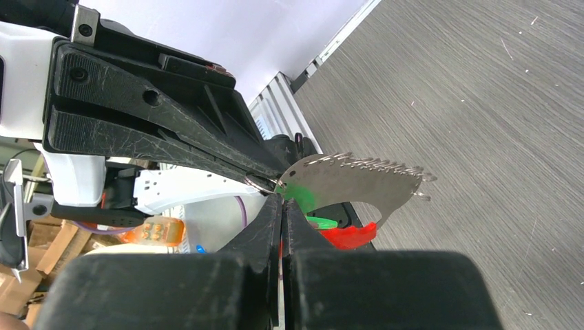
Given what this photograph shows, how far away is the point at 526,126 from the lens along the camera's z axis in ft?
1.12

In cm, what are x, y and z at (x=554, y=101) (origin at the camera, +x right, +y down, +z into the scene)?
(29.9, -7.6, 33.0)

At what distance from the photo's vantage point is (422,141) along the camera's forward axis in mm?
424

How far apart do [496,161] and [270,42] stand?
1.592ft

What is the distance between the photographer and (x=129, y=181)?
47.0cm

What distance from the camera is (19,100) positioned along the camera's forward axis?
141 millimetres

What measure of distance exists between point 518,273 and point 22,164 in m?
0.73

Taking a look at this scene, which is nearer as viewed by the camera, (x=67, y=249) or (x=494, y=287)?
(x=494, y=287)

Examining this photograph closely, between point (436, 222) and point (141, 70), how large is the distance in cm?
37.3

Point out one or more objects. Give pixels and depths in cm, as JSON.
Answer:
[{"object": "flat silvery toothed plate", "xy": [358, 180], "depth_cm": 18.0}]

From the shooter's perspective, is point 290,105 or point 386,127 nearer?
point 386,127

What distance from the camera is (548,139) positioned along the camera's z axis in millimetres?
325

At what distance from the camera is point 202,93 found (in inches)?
7.31

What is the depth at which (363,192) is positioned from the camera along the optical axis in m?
0.19

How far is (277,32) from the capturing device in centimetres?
62.8

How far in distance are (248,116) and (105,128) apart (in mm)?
80

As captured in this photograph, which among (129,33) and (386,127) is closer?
(129,33)

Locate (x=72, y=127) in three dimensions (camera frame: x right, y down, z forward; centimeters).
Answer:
(-10.7, -2.0, 14.6)
